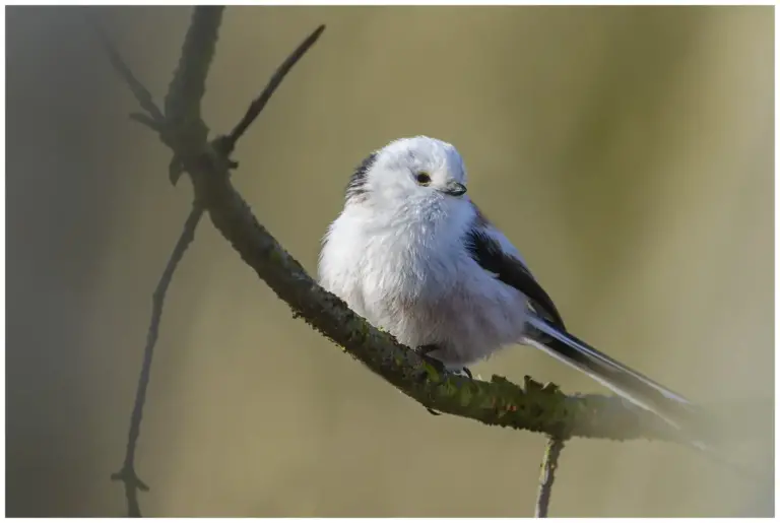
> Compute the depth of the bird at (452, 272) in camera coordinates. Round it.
28 cm
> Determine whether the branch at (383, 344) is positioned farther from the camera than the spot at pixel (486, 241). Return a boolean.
false
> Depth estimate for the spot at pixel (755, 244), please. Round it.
31 cm
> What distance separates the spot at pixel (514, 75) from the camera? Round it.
31 cm
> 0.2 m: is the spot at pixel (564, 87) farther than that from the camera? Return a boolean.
true
